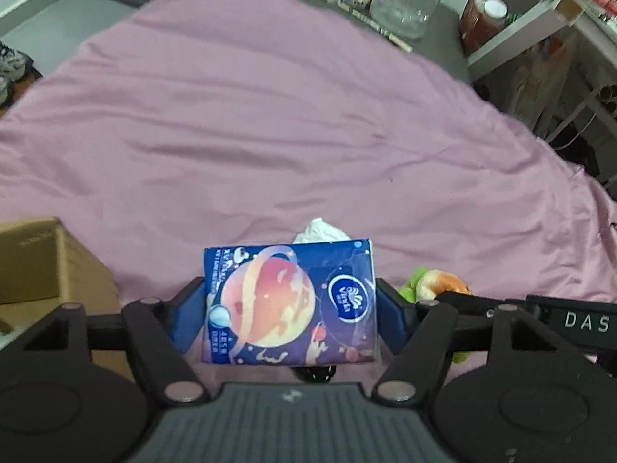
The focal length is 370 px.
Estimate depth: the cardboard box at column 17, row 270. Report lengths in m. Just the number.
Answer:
0.154
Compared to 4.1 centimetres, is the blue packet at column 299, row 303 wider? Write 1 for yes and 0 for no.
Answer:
1
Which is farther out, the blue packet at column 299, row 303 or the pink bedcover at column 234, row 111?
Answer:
pink bedcover
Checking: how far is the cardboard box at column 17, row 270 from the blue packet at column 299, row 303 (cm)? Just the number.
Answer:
15.4
